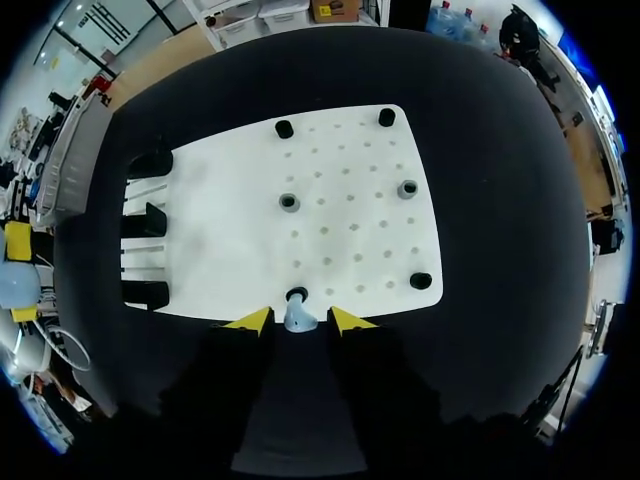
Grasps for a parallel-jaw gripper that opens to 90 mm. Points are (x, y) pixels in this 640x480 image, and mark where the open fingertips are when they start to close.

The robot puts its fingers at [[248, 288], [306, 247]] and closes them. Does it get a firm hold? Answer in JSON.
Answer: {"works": false, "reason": "misses"}

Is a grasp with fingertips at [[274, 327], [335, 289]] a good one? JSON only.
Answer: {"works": true}

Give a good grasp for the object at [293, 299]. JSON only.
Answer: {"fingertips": [[277, 320], [326, 290]]}

